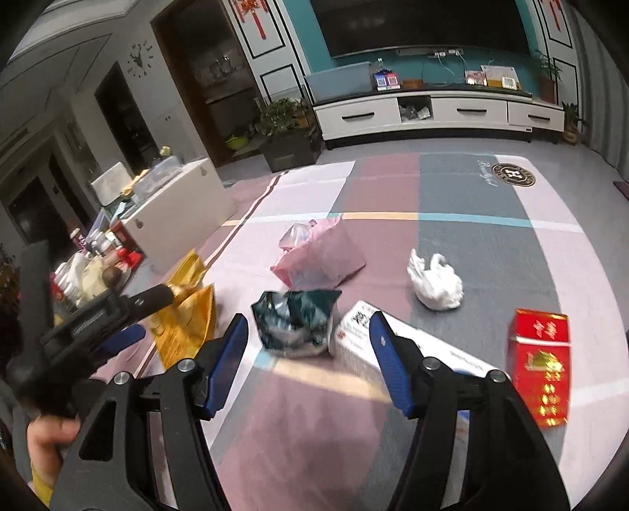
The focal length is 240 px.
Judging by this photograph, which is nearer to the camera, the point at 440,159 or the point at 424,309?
the point at 424,309

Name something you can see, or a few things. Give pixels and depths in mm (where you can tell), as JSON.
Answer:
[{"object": "pink plastic bag", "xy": [320, 256], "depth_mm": 219}, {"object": "crumpled dark teal wrapper", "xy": [297, 324], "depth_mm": 165}, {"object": "long white box", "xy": [437, 346], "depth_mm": 142}, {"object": "red carton", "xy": [541, 374]}, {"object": "chip bag", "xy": [185, 326], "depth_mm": 194}, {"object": "white crate", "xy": [177, 212], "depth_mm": 349}]

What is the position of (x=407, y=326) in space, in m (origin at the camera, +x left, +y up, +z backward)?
(-0.069, -0.051, -0.160)

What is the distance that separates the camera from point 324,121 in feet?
5.232

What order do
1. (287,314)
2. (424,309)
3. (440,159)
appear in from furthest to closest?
(440,159), (424,309), (287,314)

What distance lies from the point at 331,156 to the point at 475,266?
1626 millimetres

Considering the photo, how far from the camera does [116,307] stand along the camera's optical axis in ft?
0.380

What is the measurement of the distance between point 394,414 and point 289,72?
2.219 metres

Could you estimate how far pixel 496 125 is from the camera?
3.815ft

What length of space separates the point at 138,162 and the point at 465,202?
4152mm

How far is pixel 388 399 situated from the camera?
0.146 m

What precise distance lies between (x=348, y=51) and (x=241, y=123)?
2145mm

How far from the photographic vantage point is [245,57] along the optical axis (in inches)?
60.79

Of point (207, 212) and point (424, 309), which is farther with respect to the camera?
point (207, 212)

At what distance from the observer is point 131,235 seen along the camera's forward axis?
0.295 meters

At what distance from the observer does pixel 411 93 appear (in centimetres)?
126.4

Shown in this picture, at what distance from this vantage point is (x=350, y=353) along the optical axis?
0.164 meters

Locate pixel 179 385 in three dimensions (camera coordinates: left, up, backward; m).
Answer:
(0.043, -0.042, -0.061)
